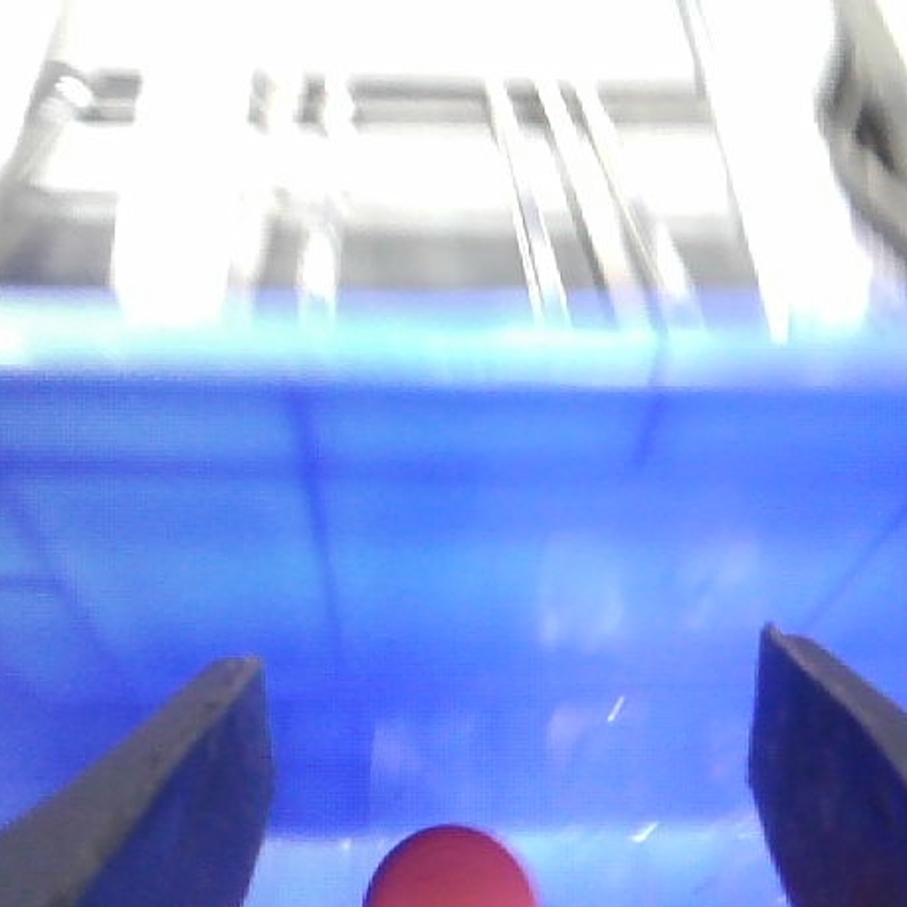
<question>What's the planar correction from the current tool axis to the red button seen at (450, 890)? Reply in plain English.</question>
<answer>To line the gripper up with the red button seen at (450, 890), it should move 1.3 cm to the left and 9.9 cm down.</answer>
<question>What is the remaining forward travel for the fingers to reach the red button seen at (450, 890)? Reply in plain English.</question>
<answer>Counting only the direction the gripper points, the red button seen at (450, 890) is ahead of the jaw tips by 7.4 cm.</answer>
